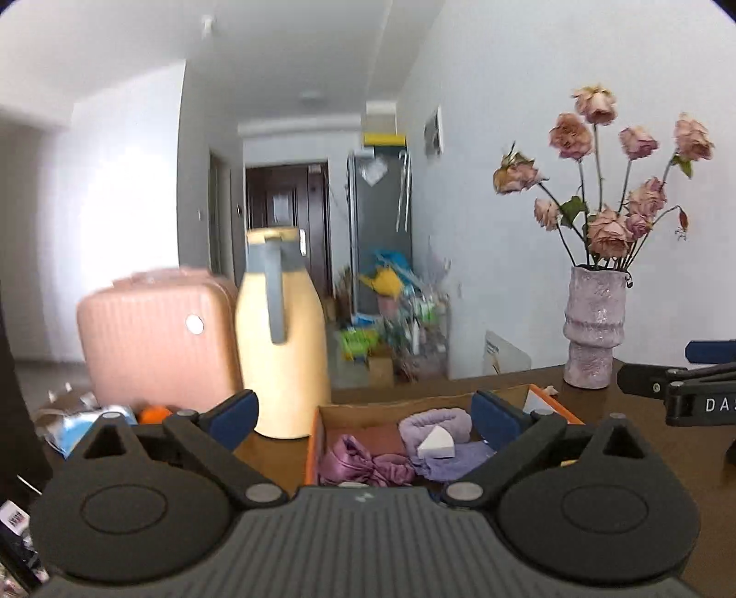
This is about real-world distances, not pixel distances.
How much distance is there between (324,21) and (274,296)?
2.504 metres

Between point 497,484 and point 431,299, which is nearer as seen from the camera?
point 497,484

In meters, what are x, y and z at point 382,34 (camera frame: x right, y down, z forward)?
(0.119, -2.076, 2.003)

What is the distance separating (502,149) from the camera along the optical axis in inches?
49.89

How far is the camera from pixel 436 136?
6.657 ft

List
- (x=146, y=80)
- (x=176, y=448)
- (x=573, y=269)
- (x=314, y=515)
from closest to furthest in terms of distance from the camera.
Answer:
(x=314, y=515) → (x=176, y=448) → (x=573, y=269) → (x=146, y=80)

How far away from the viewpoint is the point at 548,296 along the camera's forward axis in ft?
3.523

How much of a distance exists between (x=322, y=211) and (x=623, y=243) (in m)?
4.448

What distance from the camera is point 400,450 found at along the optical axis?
15.80 inches

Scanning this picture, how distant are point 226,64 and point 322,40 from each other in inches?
35.33

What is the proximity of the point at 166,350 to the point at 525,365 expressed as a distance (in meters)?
1.197

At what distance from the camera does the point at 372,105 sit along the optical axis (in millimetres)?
3329

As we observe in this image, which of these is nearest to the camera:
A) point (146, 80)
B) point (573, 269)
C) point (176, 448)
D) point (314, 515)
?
point (314, 515)

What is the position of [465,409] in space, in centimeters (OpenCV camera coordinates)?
(14.2, 14.5, 46.5)

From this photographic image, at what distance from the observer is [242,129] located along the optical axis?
395.1 centimetres

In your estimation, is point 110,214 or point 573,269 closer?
point 573,269

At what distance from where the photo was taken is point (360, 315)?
3.084 meters

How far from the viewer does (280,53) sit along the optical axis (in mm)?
2256

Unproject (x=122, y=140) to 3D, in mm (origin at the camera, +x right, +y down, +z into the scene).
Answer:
(-2081, -1425, 2121)

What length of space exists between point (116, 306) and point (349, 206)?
8.977 ft

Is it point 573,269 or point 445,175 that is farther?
point 445,175

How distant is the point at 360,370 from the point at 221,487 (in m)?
2.719

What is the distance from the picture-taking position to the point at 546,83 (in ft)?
2.786
